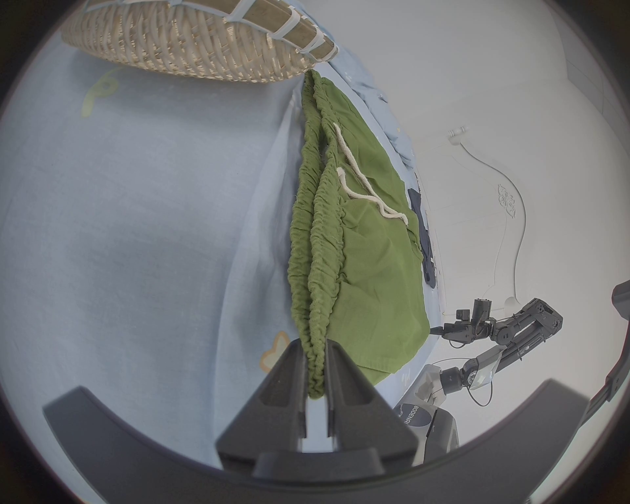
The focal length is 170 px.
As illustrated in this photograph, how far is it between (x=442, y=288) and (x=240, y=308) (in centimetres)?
110.1

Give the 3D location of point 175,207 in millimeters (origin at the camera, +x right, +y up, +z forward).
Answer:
(-73, 23, 72)

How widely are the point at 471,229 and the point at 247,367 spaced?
1.208 meters

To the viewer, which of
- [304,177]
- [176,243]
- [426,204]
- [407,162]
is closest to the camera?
[176,243]

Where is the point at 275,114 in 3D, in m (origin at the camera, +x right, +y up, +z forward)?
(-0.039, 0.137, 0.138)

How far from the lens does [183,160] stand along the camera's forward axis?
77 millimetres

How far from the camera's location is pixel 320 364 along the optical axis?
7.3 centimetres

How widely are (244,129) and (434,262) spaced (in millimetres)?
1131

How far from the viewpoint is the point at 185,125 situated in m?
0.077

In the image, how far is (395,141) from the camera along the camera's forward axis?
0.681 meters

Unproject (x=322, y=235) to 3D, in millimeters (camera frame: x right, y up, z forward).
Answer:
(5, 10, 108)

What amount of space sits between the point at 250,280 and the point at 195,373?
5.9cm

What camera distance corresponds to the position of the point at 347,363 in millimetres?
68

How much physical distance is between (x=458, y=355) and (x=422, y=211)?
0.828 metres

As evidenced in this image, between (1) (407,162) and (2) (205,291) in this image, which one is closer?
(2) (205,291)

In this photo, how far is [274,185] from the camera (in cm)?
12.6

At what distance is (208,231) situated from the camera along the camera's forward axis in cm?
8.4

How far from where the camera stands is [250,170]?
0.364 ft

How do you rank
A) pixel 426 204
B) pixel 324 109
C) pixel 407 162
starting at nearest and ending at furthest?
1. pixel 324 109
2. pixel 407 162
3. pixel 426 204

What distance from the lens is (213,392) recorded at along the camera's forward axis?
0.063 m

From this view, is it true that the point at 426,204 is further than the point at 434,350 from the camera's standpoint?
Yes

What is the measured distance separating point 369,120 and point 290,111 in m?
0.472
